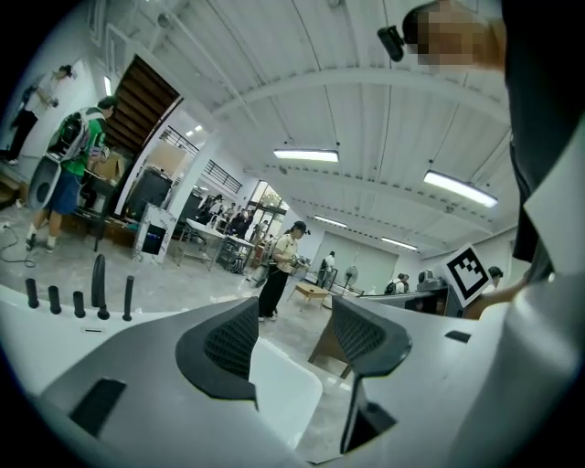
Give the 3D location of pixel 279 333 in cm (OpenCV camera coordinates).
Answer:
(-22.6, 136.1, 162.7)

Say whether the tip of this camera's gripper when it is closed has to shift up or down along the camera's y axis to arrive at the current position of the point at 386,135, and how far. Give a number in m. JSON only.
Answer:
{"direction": "up", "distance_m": 1.336}

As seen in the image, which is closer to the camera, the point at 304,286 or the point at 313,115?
the point at 313,115

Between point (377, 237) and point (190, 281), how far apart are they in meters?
4.705

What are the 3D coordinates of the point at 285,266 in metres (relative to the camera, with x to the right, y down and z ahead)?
(-0.137, 0.447, 1.820)

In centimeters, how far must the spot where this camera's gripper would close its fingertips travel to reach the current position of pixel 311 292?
290.8

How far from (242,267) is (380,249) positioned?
396.1cm

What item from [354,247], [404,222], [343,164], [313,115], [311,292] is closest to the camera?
[313,115]

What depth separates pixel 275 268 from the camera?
6.003ft

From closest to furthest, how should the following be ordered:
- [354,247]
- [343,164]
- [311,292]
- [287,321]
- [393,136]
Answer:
[393,136] < [287,321] < [343,164] < [311,292] < [354,247]

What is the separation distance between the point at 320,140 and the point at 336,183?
3.158ft

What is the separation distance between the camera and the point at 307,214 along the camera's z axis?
4639 millimetres

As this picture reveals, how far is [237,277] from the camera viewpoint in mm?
3018

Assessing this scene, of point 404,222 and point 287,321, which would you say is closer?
point 287,321

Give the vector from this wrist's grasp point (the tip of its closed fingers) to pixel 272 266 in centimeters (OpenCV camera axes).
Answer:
(-32.1, 39.9, 172.3)

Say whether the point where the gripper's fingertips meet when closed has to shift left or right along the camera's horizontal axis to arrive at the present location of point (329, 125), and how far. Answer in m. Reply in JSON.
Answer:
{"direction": "right", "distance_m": 0.477}

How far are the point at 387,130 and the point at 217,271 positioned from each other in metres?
3.855

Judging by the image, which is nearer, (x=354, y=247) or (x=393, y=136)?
(x=393, y=136)

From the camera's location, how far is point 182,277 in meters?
1.754

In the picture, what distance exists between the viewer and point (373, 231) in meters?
3.910

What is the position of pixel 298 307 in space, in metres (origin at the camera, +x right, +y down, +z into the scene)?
(0.057, 1.638, 2.815)

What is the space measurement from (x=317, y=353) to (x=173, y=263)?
2.642 metres

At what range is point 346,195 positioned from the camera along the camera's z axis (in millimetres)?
3305

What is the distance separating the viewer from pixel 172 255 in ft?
7.175

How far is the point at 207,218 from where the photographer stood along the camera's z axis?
10.453 feet

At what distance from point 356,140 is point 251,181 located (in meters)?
4.161

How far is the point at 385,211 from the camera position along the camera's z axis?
10.379 ft
